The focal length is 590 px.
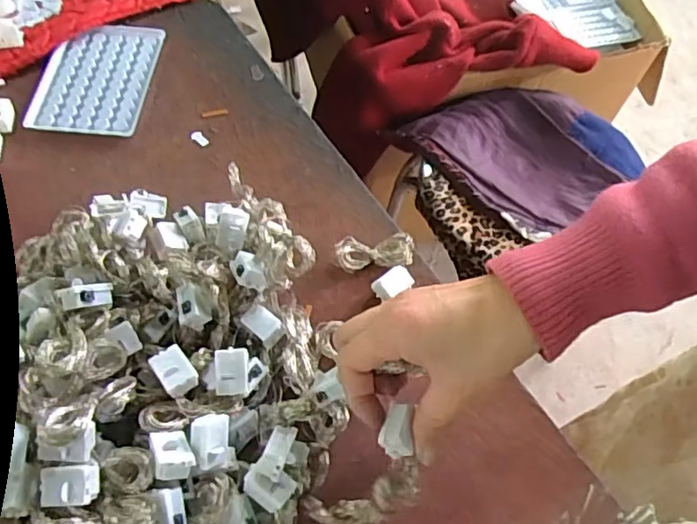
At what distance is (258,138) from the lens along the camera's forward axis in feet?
1.67

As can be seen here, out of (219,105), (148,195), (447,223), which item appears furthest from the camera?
(447,223)

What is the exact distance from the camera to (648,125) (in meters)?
1.46

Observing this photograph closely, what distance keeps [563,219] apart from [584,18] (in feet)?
1.40

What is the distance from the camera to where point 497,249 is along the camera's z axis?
0.75 m

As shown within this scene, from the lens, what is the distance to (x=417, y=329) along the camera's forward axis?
1.001 feet

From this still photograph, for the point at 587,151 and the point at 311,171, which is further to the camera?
the point at 587,151

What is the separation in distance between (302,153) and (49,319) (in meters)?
0.24

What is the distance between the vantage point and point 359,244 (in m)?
0.45

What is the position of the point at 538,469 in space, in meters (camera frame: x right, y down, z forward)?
(0.123, 0.135, 0.382)

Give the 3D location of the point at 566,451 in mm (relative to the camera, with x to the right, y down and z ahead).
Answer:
(143, 124, 388)

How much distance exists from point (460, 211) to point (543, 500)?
0.46 metres

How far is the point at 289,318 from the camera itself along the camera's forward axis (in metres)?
0.40

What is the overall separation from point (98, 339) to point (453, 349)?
0.20 m

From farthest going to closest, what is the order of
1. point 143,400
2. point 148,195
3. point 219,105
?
point 219,105 > point 148,195 > point 143,400

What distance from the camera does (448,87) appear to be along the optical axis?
0.88 metres

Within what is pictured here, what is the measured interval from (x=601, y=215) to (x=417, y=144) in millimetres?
545

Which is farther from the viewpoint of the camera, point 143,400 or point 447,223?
point 447,223

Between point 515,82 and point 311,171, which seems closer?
point 311,171

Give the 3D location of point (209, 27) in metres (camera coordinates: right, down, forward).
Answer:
(-0.137, -0.231, 0.582)

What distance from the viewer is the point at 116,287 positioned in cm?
37.6

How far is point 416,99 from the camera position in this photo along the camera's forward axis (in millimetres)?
876

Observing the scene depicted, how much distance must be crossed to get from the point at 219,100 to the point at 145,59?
83 mm
